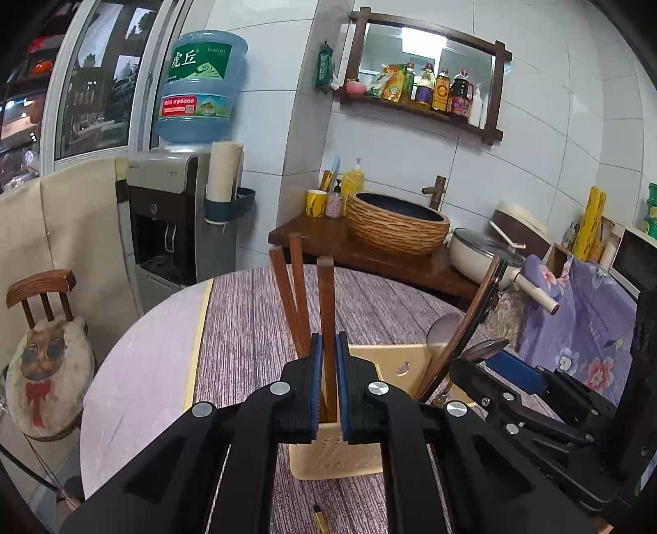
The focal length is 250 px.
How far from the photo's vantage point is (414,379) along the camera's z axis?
21.6 cm

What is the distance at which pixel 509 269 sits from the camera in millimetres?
624

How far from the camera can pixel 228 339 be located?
1.184 feet

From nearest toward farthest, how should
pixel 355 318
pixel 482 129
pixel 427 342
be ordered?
pixel 427 342 → pixel 355 318 → pixel 482 129

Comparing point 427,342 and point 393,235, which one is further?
point 393,235

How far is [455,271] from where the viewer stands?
2.561 ft

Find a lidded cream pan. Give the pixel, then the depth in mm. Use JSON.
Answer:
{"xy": [478, 253], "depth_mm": 654}

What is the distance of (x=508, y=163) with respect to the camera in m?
0.846

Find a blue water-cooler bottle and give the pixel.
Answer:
(201, 86)

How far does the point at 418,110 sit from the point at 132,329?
1.122m

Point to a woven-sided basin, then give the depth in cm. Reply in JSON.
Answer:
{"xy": [397, 224], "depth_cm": 70.4}

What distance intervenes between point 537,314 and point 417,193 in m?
0.711

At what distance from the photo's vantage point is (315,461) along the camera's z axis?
169 millimetres

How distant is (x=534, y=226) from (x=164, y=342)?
119.5cm

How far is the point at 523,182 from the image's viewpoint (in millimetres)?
856

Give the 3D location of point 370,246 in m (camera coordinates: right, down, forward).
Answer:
(0.136, -0.095, 0.810)

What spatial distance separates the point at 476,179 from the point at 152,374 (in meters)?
1.252

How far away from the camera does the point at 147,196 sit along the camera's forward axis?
0.592m

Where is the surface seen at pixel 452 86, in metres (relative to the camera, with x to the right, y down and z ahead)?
(0.497, -0.767, 0.711)

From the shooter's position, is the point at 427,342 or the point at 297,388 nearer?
the point at 297,388
